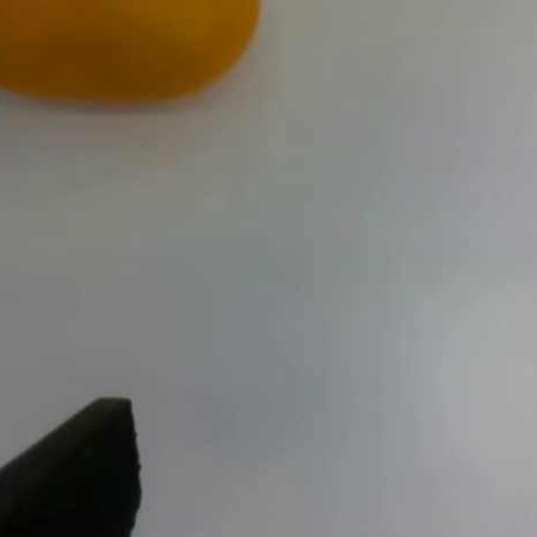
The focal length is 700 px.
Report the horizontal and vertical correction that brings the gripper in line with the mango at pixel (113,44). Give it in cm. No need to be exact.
Shift 10 cm left and 5 cm up.
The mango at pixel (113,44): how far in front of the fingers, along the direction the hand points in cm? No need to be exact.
About 20 cm, forward only.
